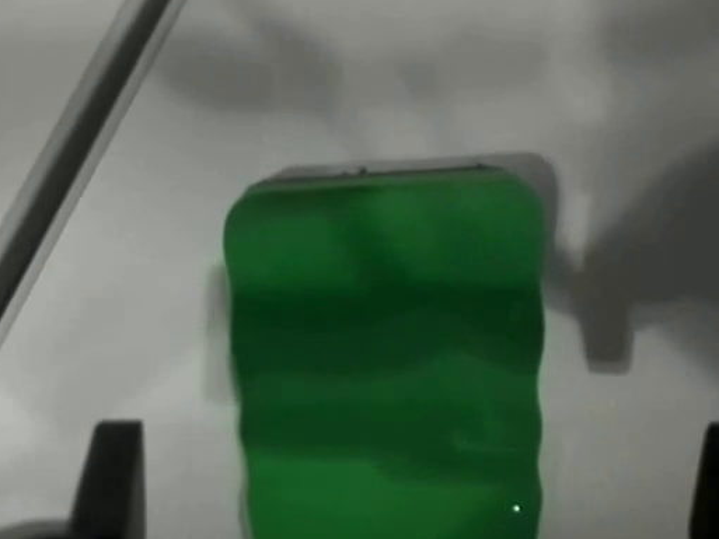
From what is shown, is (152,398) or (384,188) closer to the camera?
(384,188)

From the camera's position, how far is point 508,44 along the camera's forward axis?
199 millimetres

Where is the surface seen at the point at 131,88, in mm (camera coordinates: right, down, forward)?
(-45, -36, 203)

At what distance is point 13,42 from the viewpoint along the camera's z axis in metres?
0.200

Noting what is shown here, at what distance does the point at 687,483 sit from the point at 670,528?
0.010m

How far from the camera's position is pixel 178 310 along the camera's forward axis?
0.208 metres

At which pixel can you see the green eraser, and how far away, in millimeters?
[391,426], 198 millimeters

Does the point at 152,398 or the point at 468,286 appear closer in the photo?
the point at 468,286

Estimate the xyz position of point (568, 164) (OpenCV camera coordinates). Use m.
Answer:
(0.038, -0.019, 0.203)

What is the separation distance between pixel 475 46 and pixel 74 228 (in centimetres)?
8.5

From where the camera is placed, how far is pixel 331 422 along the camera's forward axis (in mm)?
198

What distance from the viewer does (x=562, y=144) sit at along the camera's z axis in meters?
0.202

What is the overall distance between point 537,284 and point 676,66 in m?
0.048

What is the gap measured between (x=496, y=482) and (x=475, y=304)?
3.6 centimetres

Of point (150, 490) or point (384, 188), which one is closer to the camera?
point (384, 188)

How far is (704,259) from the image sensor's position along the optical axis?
20.5cm

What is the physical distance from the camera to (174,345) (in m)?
0.210

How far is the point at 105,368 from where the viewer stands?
0.211 meters
